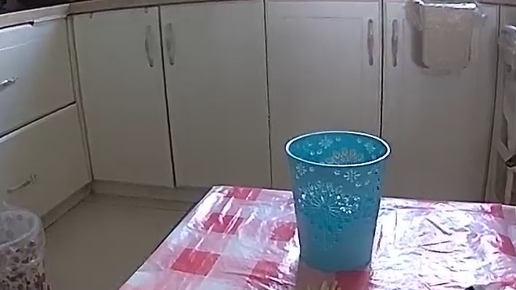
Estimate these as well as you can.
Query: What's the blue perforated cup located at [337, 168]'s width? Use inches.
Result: 4.3
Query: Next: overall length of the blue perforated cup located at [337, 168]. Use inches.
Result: 7.6
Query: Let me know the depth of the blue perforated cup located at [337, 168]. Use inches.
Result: 21.8
